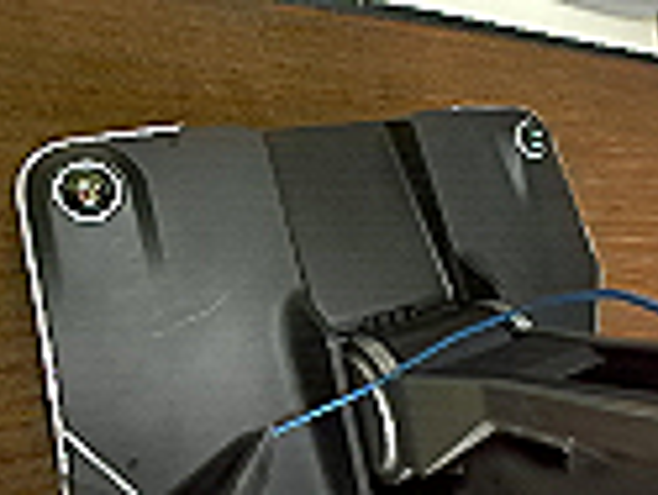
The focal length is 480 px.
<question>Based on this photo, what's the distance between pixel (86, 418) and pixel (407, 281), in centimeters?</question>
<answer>~34.0 cm</answer>
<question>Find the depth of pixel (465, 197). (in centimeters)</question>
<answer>The camera is 57.8 cm from pixel (465, 197).</answer>
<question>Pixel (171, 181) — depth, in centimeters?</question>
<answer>45.1 cm or so.</answer>
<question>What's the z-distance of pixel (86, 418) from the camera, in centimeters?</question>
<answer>Roughly 38.4 cm.</answer>
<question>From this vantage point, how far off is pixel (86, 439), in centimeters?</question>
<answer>38.1 cm or so.</answer>
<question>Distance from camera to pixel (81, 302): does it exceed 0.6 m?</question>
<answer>No</answer>
